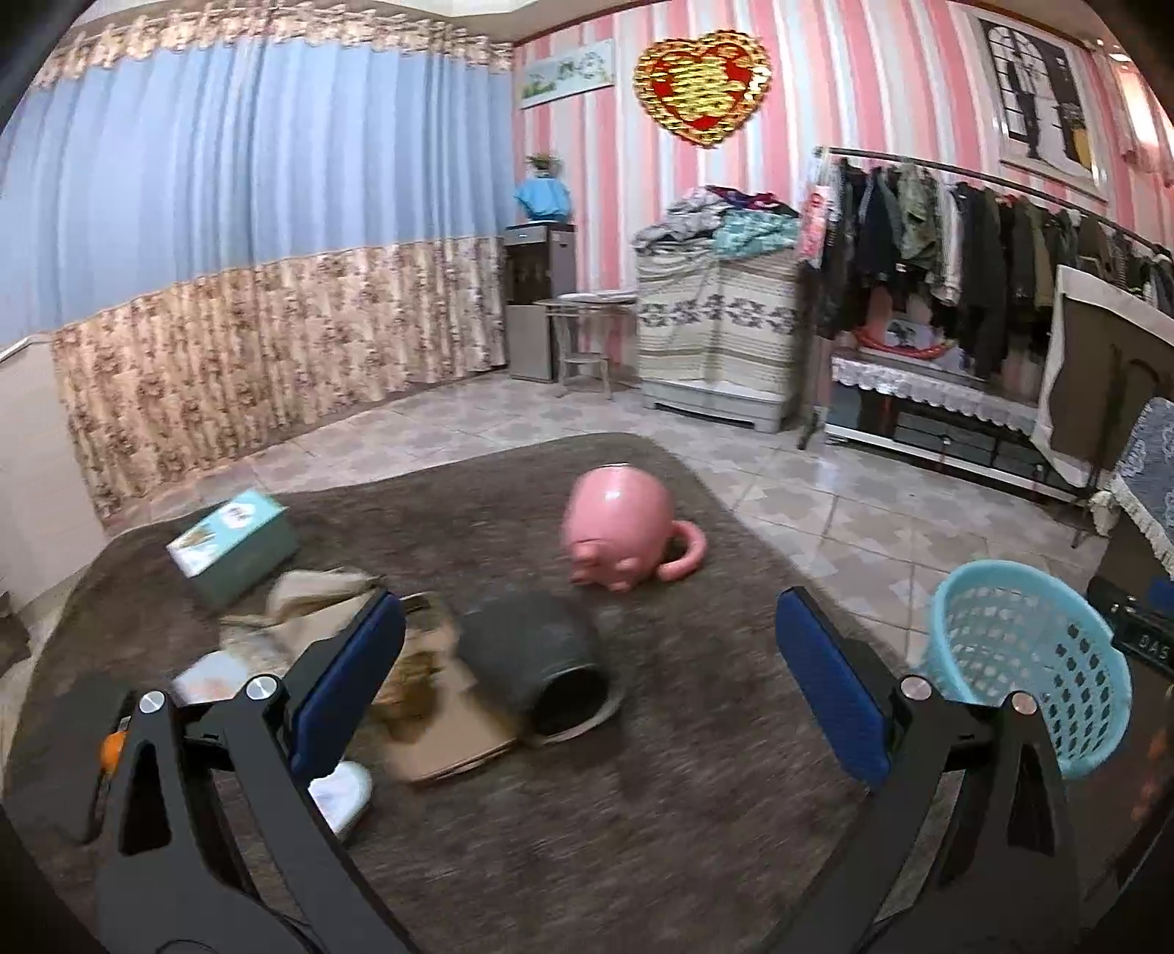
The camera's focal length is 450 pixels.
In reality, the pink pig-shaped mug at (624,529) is 8.7 cm wide.
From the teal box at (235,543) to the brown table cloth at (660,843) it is 37.2 cm.
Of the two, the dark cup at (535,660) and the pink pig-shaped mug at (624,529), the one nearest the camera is the dark cup.
